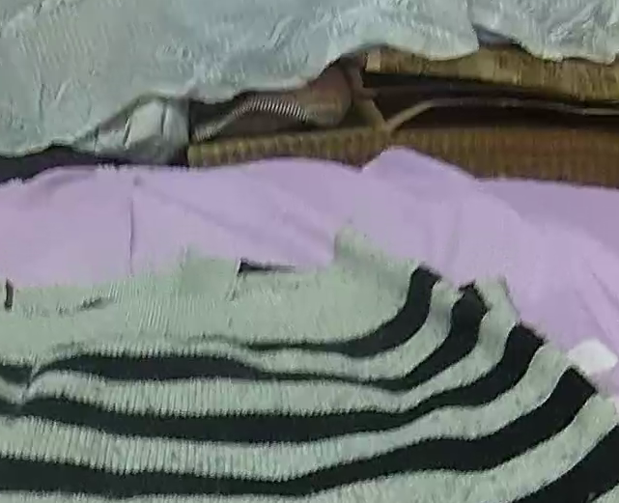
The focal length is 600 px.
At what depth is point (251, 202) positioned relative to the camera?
372mm

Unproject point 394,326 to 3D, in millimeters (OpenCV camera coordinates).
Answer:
(36, 31, 251)

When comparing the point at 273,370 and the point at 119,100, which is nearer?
the point at 273,370

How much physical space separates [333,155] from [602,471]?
0.475m

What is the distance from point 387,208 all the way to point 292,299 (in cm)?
9.8

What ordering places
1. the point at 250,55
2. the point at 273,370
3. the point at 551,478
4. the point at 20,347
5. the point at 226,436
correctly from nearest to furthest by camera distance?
1. the point at 551,478
2. the point at 226,436
3. the point at 273,370
4. the point at 20,347
5. the point at 250,55

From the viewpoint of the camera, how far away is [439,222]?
12.72 inches

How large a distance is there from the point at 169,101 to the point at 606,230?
1.391 feet

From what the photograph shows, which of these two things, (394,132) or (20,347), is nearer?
(20,347)

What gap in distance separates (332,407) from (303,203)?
186 millimetres

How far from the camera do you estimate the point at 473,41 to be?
542 mm

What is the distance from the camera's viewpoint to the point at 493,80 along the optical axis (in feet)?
1.959

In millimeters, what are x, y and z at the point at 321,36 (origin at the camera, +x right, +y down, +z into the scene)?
(20, -211, 557)

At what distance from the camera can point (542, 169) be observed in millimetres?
625

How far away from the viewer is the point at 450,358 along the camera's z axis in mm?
223

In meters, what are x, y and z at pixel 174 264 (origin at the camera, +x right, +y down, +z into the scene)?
(-0.074, 0.006, 0.323)

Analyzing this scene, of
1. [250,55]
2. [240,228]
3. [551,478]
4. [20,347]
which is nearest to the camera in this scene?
[551,478]

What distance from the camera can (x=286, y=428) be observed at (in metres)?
0.183

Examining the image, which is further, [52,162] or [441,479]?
[52,162]

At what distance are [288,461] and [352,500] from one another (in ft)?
0.087

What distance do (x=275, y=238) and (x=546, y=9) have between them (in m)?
0.427

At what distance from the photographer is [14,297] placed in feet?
1.048

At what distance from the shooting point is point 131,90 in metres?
0.569
